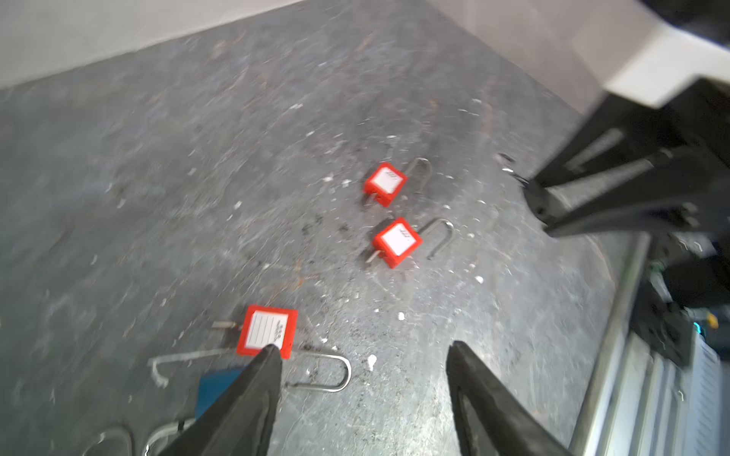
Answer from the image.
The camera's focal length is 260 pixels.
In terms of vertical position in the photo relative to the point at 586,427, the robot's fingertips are further up.
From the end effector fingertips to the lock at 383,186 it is 24.5 centimetres.
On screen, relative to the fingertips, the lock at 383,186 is higher.
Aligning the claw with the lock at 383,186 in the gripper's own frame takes 2.8 centimetres to the right and 2.5 centimetres down.
